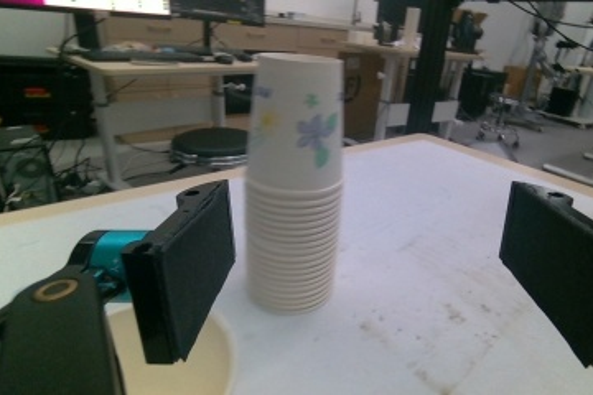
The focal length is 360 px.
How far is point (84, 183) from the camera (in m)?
1.70
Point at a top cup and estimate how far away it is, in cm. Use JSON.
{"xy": [295, 135], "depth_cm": 21.5}
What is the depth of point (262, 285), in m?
0.26
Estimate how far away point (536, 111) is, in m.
4.76
